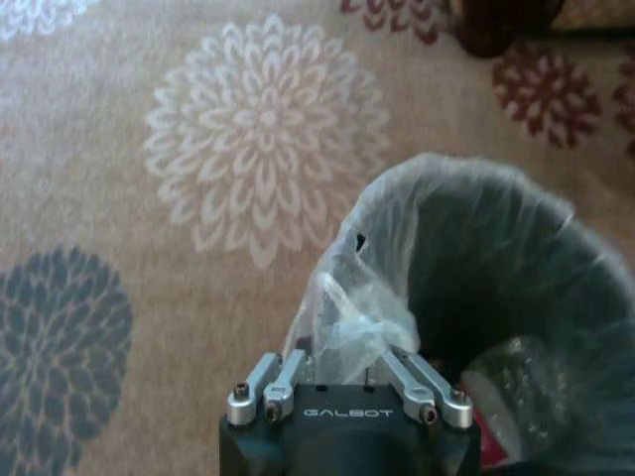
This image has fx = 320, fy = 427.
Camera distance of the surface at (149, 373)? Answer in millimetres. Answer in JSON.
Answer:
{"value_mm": 470}
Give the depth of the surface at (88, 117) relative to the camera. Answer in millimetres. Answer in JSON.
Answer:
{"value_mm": 635}
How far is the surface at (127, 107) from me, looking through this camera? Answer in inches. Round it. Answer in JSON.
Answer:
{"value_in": 26}
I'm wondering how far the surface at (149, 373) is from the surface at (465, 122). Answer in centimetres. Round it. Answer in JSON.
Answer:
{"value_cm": 67}
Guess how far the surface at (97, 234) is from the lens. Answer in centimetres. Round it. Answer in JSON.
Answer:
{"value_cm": 54}
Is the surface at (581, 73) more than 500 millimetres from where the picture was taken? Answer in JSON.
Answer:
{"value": true}
